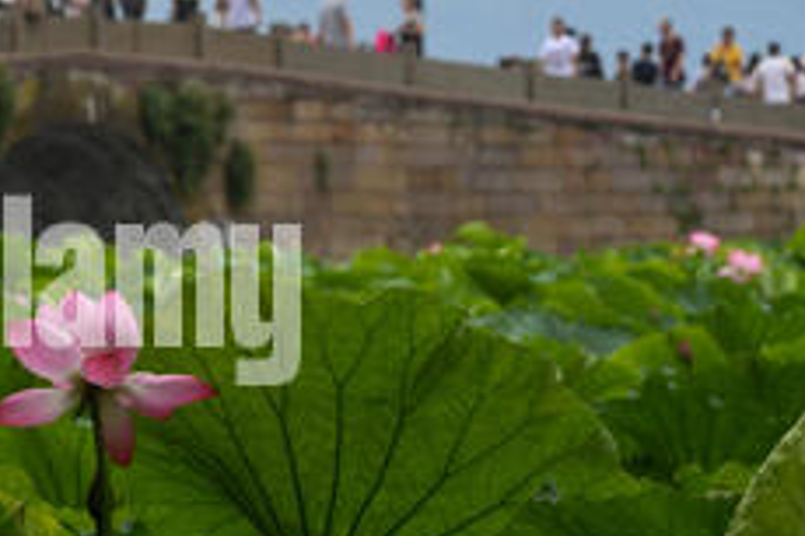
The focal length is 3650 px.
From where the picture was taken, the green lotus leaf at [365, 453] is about 3.72 m away.
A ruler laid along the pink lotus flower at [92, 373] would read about 0.21 m.
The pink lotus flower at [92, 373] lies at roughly 3.60 m from the camera.
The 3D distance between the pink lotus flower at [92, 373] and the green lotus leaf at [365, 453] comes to 0.31 m.
